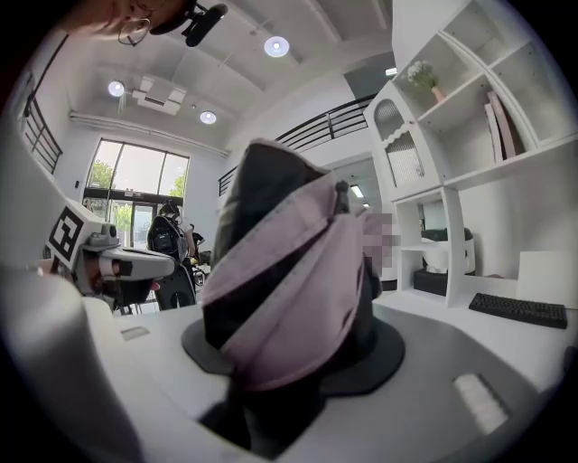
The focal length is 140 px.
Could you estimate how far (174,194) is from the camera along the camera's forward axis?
11.657ft

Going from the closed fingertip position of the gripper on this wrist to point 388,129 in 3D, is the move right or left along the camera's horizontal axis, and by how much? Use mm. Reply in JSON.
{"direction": "right", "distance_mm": 547}

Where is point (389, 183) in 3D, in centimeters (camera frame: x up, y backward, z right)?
(24.8, -62.4, 53.9)

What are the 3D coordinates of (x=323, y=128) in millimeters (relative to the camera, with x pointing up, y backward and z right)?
(2029, -2364, 677)

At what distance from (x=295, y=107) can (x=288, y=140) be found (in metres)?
1.027

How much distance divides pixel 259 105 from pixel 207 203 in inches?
147.50

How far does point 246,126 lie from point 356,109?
359.0 cm

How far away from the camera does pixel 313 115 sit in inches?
99.30

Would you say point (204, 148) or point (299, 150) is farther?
point (204, 148)

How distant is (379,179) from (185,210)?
502.4 centimetres

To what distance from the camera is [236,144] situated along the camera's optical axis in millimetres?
4178

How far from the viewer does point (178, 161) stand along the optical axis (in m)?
3.564

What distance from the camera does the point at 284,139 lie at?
2996mm

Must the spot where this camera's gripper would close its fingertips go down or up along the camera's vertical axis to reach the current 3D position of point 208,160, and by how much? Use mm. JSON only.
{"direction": "up", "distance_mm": 2523}

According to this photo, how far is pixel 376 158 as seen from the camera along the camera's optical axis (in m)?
1.720

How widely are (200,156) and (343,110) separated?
15.247 ft

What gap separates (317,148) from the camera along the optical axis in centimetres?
229.3

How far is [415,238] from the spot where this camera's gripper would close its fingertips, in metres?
0.892

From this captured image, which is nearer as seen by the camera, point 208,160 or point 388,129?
point 388,129

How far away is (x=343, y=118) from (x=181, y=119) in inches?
202.30

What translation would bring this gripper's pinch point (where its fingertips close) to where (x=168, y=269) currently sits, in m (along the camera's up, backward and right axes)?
(-0.003, -0.039, -0.160)

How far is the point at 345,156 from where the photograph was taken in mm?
2002

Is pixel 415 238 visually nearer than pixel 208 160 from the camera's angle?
Yes

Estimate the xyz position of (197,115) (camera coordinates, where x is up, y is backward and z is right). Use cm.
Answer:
(386.2, -327.9, -316.6)

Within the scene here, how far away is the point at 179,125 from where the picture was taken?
3150mm

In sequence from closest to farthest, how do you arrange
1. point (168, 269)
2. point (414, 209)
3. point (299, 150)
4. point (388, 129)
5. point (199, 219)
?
1. point (168, 269)
2. point (388, 129)
3. point (414, 209)
4. point (299, 150)
5. point (199, 219)

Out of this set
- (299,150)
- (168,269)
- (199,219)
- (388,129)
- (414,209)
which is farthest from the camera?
(199,219)
